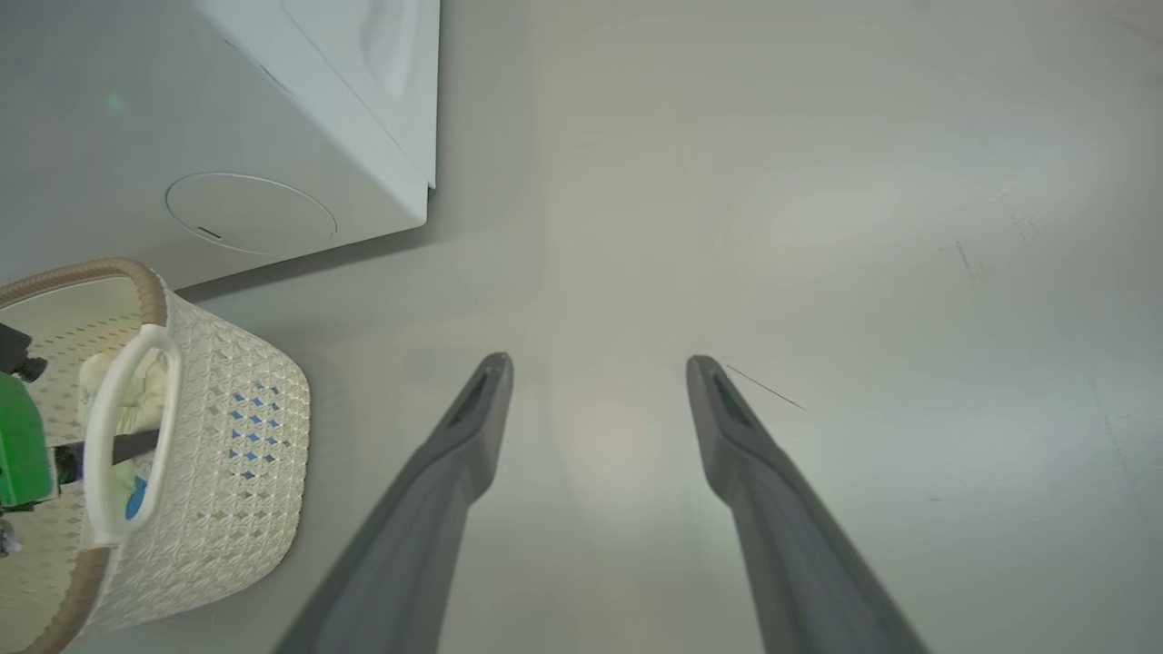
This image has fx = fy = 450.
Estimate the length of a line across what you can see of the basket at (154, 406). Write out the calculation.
Real size ~ 20.3 cm
Edges: (154, 273), (154, 619)
Apparent size = 619 - 273 = 346 px
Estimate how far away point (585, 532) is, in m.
0.298
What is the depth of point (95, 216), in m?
0.299
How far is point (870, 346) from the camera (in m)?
0.299
